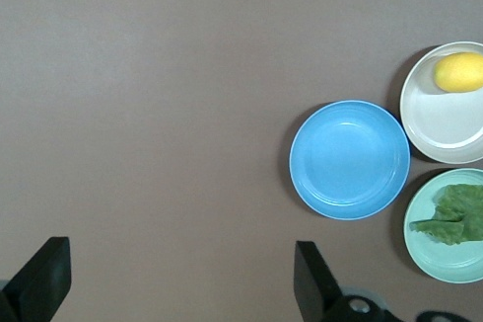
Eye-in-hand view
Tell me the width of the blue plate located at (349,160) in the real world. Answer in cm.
About 19.5 centimetres across.
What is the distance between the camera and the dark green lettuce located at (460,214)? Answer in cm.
Approximately 61.5 centimetres.
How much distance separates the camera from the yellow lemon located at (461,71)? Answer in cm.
It's 56.5 centimetres away.
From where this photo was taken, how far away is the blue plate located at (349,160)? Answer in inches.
The depth is 24.9 inches.
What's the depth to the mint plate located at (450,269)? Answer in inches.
The depth is 24.7 inches.
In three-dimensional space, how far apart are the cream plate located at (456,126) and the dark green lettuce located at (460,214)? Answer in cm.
Around 14.3 centimetres, point to point.
